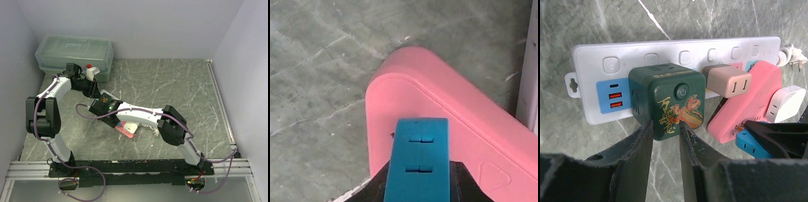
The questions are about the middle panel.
How much distance separates the camera from the surface at (432, 11)? No need to be exact.
17 centimeters.
How much distance separates the camera from the surface at (356, 22)? No need to be exact.
17 centimeters.
How much distance separates the camera from the surface at (281, 32)? No need to be exact.
17 centimeters.
How much distance separates the camera from the surface at (415, 11)? No need to be exact.
17 centimeters.
How much distance separates the camera from the surface at (348, 149)? No need to be exact.
20 centimeters.
How much distance separates the camera from the surface at (477, 127)? No need to be exact.
14 centimeters.
Give me the depth of the surface at (278, 25). No need to be exact.
16 centimeters.
